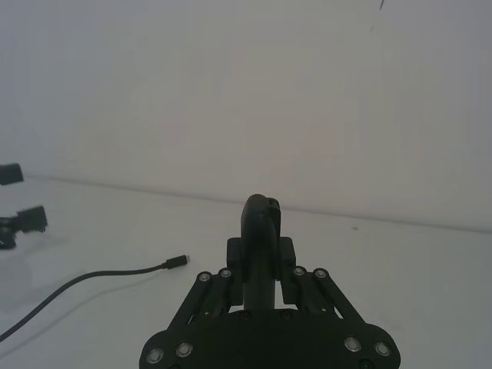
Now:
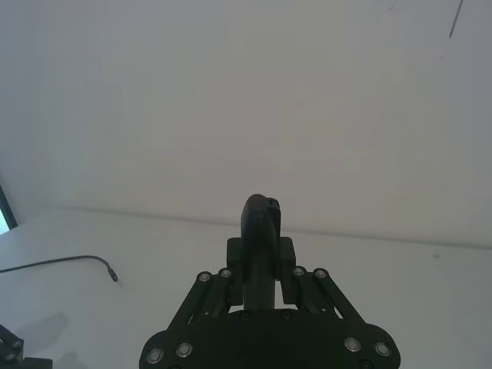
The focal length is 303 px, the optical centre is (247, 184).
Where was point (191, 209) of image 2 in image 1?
[119, 175]
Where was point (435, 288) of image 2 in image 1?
[352, 256]
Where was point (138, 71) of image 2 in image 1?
[57, 11]
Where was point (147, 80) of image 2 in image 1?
[69, 23]
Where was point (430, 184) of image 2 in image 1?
[357, 157]
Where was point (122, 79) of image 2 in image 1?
[38, 19]
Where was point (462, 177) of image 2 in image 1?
[386, 152]
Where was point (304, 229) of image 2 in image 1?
[237, 200]
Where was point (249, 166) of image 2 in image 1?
[181, 130]
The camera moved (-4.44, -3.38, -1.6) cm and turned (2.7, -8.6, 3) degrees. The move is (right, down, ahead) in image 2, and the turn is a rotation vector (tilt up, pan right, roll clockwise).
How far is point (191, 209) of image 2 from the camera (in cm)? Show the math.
In image 1: (119, 175)
Lens distortion: small
With the camera's turn undone = (119, 175) rotated by (-2.7, 8.6, -3) degrees = (170, 195)
Parallax in x = 170 - 191 = -21 px
Pixels from centre = 170 - 247 = -77 px
Depth = (focal length · move right - pixels from centre · move ahead) / parallax = (303 · (-4.44) - (-77) · (-1.6)) / (-21) = (-1345.32 - 123.2) / (-21) = -1468.52 / (-21) = 69.9 cm
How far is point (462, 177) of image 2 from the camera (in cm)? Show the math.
In image 1: (386, 152)
Lens distortion: small
With the camera's turn undone = (386, 152) rotated by (-2.7, 8.6, -3) degrees = (443, 155)
Parallax in y = 155 - 177 = -22 px
Pixels from centre = 155 - 184 = -29 px
Depth = (focal length · move down - pixels from centre · move ahead) / parallax = (303 · (-3.38) - (-29) · (-1.6)) / (-22) = (-1024.14 - 46.4) / (-22) = -1070.54 / (-22) = 48.7 cm
